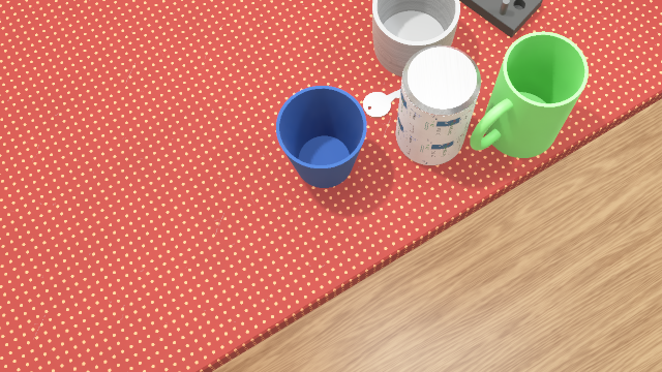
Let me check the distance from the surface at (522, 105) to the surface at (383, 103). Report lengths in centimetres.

16.1 centimetres

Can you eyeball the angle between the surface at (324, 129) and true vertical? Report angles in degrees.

9°

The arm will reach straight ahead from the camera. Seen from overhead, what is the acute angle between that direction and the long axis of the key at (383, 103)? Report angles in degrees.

58°

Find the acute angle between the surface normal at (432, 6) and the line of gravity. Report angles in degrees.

87°

